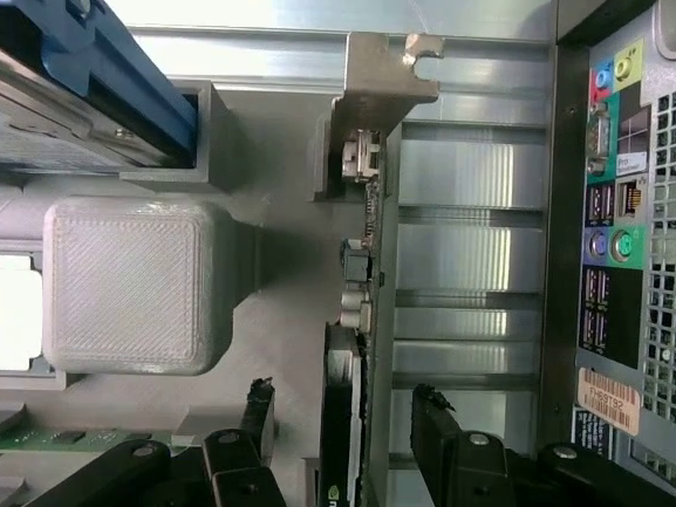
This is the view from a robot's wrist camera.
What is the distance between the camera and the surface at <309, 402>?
8 inches
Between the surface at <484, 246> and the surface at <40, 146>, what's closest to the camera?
The surface at <40, 146>
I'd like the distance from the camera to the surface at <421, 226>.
9 inches
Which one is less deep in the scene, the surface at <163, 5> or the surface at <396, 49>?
The surface at <396, 49>
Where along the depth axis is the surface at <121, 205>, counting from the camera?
3 inches
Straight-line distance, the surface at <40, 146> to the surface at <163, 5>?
4 inches
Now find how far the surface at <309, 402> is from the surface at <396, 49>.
7 inches
